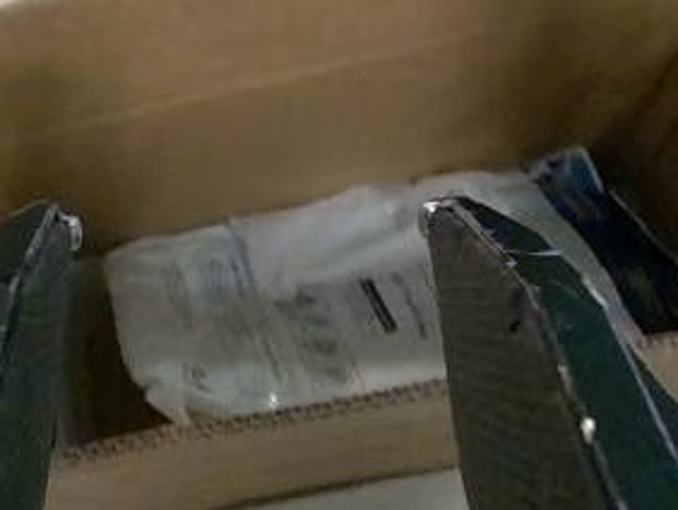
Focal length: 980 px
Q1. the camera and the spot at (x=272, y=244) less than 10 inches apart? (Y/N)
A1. N.

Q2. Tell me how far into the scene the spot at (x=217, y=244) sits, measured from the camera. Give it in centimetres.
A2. It's roughly 66.1 centimetres from the lens.

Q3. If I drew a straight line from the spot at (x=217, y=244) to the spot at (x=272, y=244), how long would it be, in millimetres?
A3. Roughly 38 millimetres.

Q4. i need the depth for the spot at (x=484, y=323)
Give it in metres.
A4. I'd say 0.097 metres.

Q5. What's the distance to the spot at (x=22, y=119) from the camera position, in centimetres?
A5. It's roughly 48.1 centimetres from the lens.

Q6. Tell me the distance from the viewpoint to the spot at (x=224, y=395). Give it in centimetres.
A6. Roughly 55.1 centimetres from the viewpoint.

